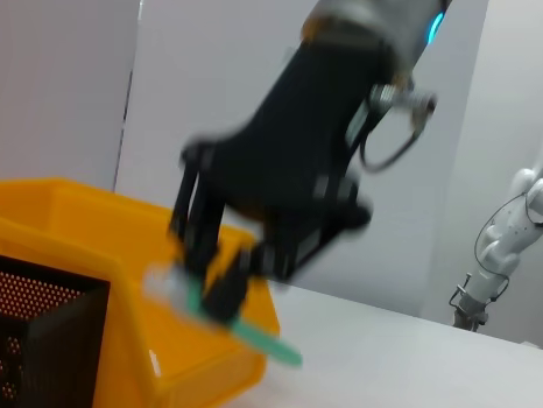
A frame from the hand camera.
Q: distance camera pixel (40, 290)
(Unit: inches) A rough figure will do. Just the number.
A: 15
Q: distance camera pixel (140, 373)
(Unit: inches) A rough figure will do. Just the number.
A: 15
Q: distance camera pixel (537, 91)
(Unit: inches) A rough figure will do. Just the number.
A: 94
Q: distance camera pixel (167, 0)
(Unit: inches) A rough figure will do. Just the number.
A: 33
